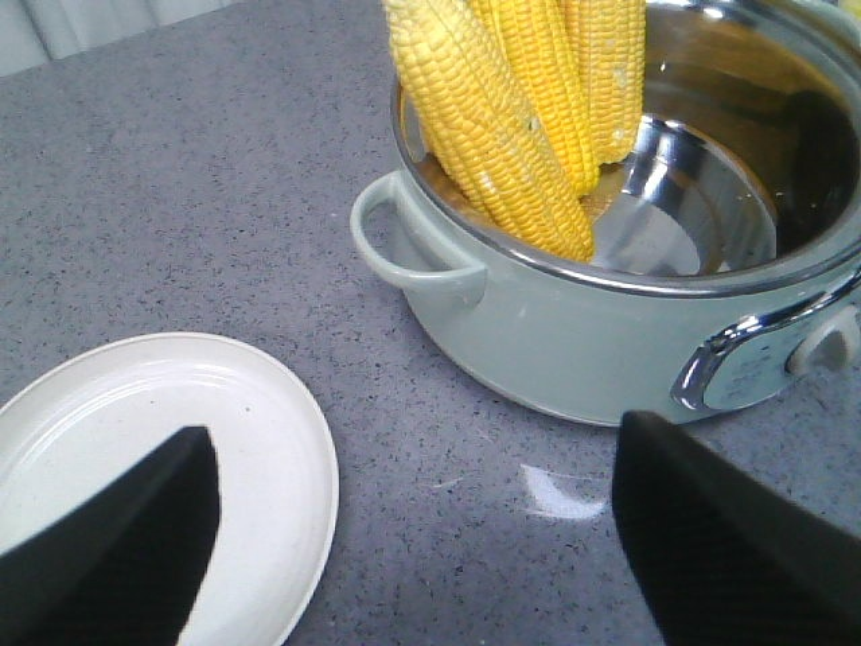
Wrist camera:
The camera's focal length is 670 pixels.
The pot located at column 565, row 335 lies roughly 7.1 inches from the fingertips.
The gap between the jaw tips and the white plate located at column 135, row 404 is about 11.7 inches.
